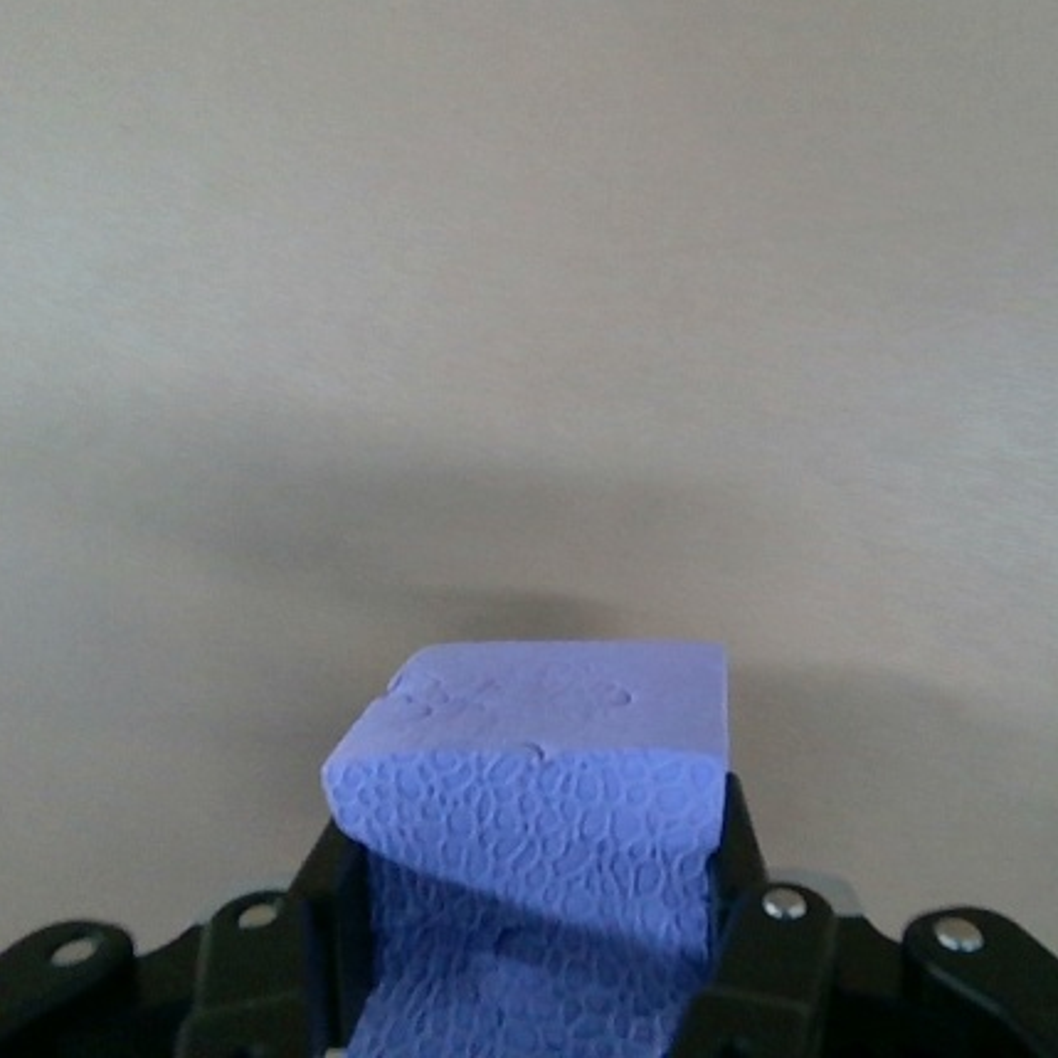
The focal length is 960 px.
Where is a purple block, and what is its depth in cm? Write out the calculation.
Location: (531, 787)
Endpoints: (371, 849), (713, 849)
Span in the image = 713 - 371 = 342 px
Real span ≈ 4.7 cm
Depth = focal length · real span / span in the image = 960 · 4.7 / 342 = 13.2 cm
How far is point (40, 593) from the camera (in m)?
0.28
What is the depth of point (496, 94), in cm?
26.3
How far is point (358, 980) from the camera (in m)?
0.13
